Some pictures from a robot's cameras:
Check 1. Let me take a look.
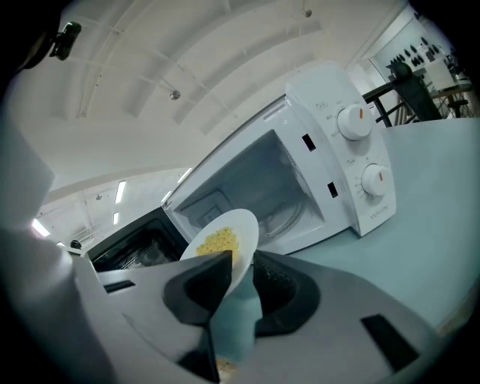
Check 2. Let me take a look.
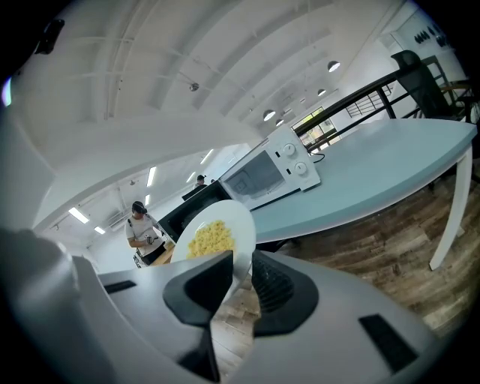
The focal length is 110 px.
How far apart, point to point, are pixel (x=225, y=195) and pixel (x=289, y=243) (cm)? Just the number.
107.5
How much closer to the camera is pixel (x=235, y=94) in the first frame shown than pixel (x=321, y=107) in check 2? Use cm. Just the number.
108.8
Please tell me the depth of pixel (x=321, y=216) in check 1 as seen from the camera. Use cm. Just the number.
17.6
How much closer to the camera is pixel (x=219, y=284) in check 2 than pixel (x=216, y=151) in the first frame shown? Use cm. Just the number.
10.2
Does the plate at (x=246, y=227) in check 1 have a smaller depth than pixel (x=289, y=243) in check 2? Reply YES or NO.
YES.
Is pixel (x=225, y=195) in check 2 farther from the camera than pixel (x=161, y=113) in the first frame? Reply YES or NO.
NO.
